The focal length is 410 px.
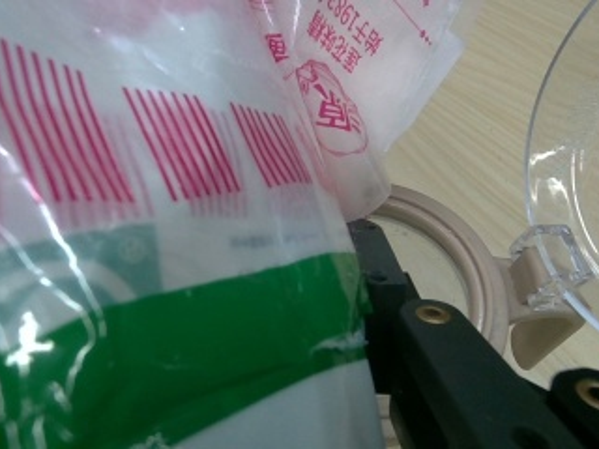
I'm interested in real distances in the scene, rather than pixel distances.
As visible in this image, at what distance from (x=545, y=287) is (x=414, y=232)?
37 mm

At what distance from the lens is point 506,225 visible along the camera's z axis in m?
0.23

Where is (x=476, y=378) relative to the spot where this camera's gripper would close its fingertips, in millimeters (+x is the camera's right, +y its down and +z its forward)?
(15, 15, -55)

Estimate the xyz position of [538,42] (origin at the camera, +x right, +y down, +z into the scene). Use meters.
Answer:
(0.197, -0.150, 0.330)

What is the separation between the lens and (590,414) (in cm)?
5.5

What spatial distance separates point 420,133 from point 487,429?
0.25 metres

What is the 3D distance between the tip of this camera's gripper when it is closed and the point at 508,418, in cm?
6.6

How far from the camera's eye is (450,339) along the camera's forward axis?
0.07 meters

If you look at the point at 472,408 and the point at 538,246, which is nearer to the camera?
the point at 472,408

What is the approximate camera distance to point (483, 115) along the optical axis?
0.28 metres

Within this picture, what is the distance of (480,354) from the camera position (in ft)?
0.20

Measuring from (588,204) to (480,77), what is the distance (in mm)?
129

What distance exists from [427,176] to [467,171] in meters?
0.03

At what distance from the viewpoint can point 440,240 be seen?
0.361 ft

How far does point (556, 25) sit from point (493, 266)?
332mm

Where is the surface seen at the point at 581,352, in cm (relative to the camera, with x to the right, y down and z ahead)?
(13.3, 6.1, 18.9)

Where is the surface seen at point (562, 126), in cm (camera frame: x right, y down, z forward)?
(6.7, -2.5, 10.3)

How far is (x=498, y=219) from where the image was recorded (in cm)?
23.4

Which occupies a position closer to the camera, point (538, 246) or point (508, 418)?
point (508, 418)

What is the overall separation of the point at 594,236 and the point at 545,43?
190mm

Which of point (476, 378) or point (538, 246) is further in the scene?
point (538, 246)

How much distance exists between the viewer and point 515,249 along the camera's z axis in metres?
0.12

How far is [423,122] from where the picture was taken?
0.28m
